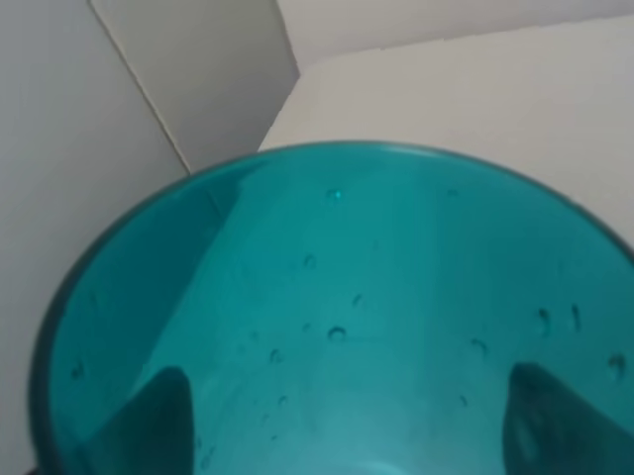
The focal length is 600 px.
How far back from the lens is the spot at (x=274, y=80)?
(A) 1144 millimeters
(B) 646 millimeters
-> (B) 646 millimeters
Check which of the spot at (x=52, y=242) and the spot at (x=246, y=34) is farther from the camera.
(A) the spot at (x=246, y=34)
(B) the spot at (x=52, y=242)
-> (A) the spot at (x=246, y=34)
Now find how far the spot at (x=76, y=134) is from the spot at (x=359, y=62).
(A) 280 millimeters
(B) 409 millimeters
(C) 597 millimeters
-> (A) 280 millimeters
Estimate how far from the lens the spot at (x=381, y=19) is.
(A) 414 millimeters
(B) 825 millimeters
(C) 1164 millimeters
(D) 584 millimeters
-> (D) 584 millimeters
